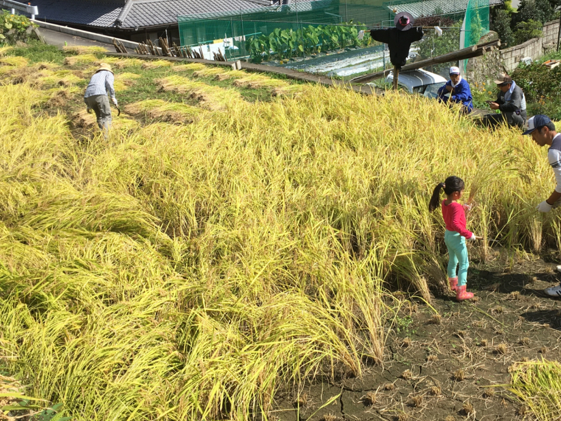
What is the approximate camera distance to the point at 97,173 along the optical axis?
6065 mm

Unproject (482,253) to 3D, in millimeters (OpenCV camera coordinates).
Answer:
(1723, 364, 5100)

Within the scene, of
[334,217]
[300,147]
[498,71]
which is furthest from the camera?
[498,71]

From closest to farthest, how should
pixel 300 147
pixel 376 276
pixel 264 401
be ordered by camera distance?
pixel 264 401, pixel 376 276, pixel 300 147

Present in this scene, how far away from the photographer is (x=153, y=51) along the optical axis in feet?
64.2

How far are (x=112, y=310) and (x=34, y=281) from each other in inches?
27.4

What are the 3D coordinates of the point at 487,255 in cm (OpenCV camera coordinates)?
(177, 38, 512)

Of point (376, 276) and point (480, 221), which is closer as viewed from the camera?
point (376, 276)

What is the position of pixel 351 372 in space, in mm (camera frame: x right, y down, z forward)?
(439, 992, 3785)

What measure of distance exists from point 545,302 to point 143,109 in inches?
281

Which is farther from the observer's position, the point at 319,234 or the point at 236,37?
the point at 236,37

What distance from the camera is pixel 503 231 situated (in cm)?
542

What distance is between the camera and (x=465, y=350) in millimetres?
3919

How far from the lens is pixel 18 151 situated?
7123 millimetres

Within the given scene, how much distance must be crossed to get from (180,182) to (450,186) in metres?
2.51

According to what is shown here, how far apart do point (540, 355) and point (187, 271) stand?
96.3 inches

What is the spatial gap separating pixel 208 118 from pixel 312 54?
8.73 meters

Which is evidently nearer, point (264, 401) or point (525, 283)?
point (264, 401)

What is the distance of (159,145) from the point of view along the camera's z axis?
6588 mm

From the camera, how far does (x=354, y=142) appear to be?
6.74 m

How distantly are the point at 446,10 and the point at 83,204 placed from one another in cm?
1622

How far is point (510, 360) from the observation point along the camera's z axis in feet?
12.5

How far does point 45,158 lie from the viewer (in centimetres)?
684
